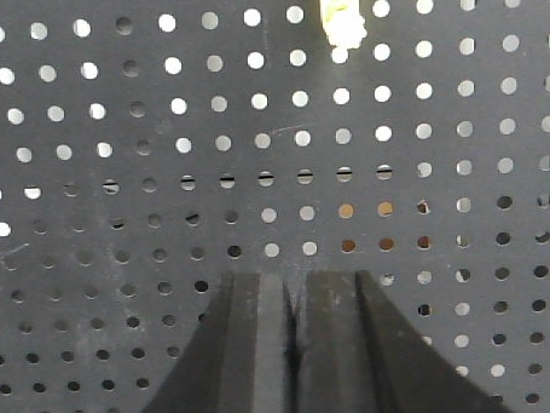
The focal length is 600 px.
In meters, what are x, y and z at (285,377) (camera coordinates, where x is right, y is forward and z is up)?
(0.002, 0.085, -0.023)

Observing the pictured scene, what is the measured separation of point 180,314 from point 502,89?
16.6cm

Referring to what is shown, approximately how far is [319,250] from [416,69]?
85 mm

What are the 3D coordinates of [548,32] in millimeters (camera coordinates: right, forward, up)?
(102, 218, 65)

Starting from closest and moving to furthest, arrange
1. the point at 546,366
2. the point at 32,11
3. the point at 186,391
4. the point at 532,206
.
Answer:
the point at 186,391
the point at 32,11
the point at 532,206
the point at 546,366

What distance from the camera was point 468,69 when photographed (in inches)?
8.83

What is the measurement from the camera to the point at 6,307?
274 millimetres

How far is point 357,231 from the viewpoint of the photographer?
0.252m

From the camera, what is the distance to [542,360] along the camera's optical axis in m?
0.273

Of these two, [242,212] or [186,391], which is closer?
[186,391]

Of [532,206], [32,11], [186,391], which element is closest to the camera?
[186,391]

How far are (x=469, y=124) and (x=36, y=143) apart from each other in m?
0.173

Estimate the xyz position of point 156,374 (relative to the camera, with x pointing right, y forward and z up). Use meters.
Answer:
(-0.054, 0.285, -0.077)

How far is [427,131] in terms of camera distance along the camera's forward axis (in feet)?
0.768

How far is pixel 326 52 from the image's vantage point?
0.224 m

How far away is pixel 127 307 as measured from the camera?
271 mm

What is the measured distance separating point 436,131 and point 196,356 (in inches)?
6.74

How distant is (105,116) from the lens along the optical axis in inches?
9.37

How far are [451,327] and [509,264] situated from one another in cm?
3.8

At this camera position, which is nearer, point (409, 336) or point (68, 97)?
point (409, 336)

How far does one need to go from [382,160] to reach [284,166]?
40 mm

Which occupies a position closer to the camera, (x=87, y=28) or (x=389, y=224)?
(x=87, y=28)

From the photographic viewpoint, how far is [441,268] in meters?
0.256
